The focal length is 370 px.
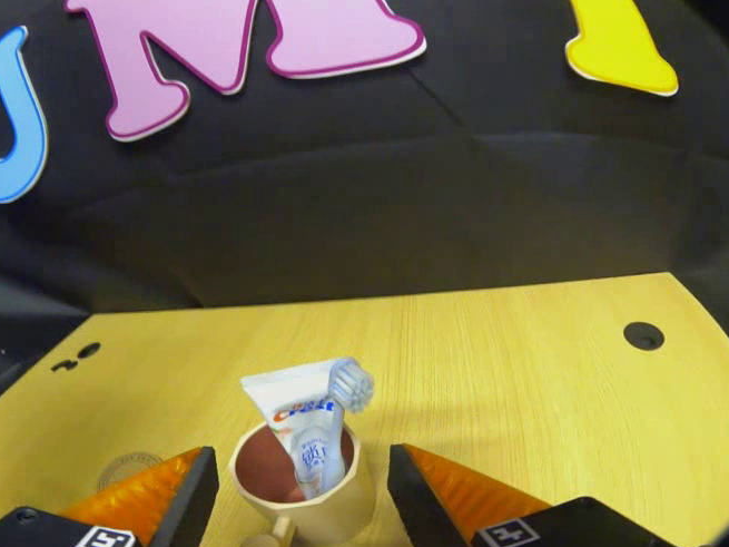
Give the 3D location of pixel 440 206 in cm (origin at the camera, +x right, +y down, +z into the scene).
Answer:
(8.2, -8.0, 37.1)

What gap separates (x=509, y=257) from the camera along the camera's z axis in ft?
1.34

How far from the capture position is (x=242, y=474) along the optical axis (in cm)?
16.0

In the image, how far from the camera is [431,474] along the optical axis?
11.2 cm

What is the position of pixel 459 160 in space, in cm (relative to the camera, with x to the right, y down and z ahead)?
(9.9, -12.6, 33.5)

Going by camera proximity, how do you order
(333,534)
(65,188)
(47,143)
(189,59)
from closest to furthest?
(333,534), (189,59), (47,143), (65,188)

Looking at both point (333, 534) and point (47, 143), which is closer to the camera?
point (333, 534)

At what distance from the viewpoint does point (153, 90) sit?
0.903ft

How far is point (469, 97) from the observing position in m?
0.29

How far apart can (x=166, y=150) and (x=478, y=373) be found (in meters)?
0.41

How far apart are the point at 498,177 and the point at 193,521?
15.17 inches

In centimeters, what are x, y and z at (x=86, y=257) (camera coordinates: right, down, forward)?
(-42.5, -3.6, 43.1)

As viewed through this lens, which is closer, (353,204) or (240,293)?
(353,204)

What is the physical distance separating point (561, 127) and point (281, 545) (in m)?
0.43

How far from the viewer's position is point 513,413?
0.856ft

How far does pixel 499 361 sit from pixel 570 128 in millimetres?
278

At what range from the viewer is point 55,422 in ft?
0.98

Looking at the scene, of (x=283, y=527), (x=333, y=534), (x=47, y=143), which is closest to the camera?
(x=283, y=527)

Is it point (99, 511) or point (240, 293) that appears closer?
point (99, 511)

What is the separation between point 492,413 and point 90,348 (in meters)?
0.63

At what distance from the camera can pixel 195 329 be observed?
0.49m

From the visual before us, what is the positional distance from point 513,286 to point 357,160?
0.870 ft

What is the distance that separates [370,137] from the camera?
0.33m
